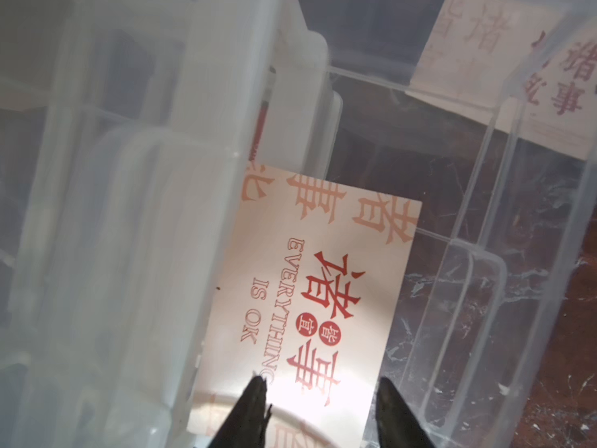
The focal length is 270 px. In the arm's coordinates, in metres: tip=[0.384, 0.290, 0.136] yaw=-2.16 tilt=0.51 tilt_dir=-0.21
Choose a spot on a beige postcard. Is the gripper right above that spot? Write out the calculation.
Beige postcard: pixel (316, 307)
Where the gripper would land: (337, 339)
Offset right in the image ≈ -0.012 m
Offset up in the image ≈ 0.014 m
Image right, in the arm's axes = (cos(yaw), sin(yaw)) = (cos(-2.16), sin(-2.16)) = (-0.556, -0.831)
Image up, in the arm's axes = (-sin(yaw), cos(yaw)) = (0.831, -0.556)
Move = offset right · image right + offset up · image up = -0.012 · (-0.556, -0.831) + 0.014 · (0.831, -0.556) = (0.018, 0.002) m
Target = tip + move = (0.384, 0.290) + (0.018, 0.002) = (0.402, 0.292) m
Distance to move = √(0.018² + 0.002²) = 0.018 m
Lined up (within 0.02 m)? 0.018 < 0.02, so yes
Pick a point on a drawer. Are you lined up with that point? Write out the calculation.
Drawer: pixel (547, 248)
Where the gripper would land: (337, 339)
Offset right in the image ≈ 0.137 m
Offset up in the image ≈ 0.041 m
Image right, in the arm's axes = (cos(yaw), sin(yaw)) = (cos(-2.16), sin(-2.16)) = (-0.556, -0.831)
Image up, in the arm's axes = (-sin(yaw), cos(yaw)) = (0.831, -0.556)
Move = offset right · image right + offset up · image up = 0.137 · (-0.556, -0.831) + 0.041 · (0.831, -0.556) = (-0.042, -0.137) m
Target = tip + move = (0.384, 0.290) + (-0.042, -0.137) = (0.342, 0.153) m
Distance to move = √((-0.042)² + (-0.137)²) = 0.143 m
Lined up (within 0.02 m)? 0.143 ≥ 0.02, so no
